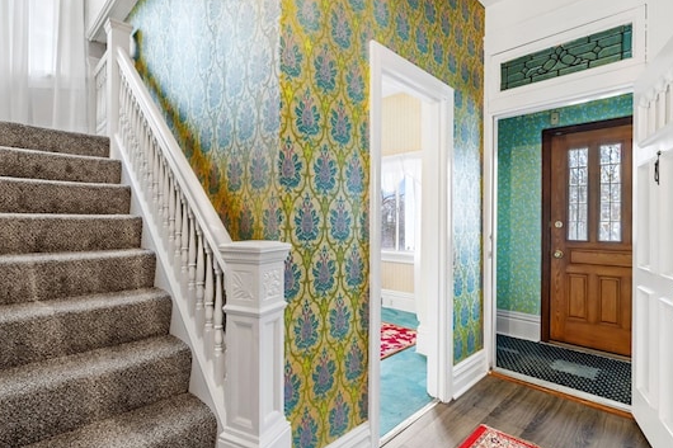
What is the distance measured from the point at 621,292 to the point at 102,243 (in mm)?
4121

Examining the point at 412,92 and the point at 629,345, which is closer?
the point at 412,92

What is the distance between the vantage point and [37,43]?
351cm

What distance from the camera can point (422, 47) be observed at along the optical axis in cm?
231

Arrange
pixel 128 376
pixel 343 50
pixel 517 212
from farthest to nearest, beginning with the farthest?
pixel 517 212 > pixel 343 50 > pixel 128 376

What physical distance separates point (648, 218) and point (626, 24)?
128 centimetres

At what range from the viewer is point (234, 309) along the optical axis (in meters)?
1.33

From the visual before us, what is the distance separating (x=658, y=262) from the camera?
1897mm

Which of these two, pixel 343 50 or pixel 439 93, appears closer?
pixel 343 50

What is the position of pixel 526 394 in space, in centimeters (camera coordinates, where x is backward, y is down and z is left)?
(-259, 119, -133)

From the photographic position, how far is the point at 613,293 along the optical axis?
3.37 metres

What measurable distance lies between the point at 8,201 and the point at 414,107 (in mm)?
4021

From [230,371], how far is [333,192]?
0.87m

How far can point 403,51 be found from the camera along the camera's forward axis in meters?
2.15

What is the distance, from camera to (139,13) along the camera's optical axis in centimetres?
286

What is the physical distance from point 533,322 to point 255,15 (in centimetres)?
376

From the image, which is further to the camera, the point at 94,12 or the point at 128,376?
the point at 94,12

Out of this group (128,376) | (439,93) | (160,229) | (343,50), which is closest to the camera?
(128,376)

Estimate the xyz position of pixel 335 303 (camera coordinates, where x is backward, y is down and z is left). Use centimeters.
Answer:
(-173, 38, 0)

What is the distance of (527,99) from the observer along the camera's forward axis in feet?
9.08

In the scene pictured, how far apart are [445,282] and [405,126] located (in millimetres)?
2754

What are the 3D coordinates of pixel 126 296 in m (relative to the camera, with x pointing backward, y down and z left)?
(-1.84, 0.36, 1.06)

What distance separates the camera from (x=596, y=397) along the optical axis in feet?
8.25
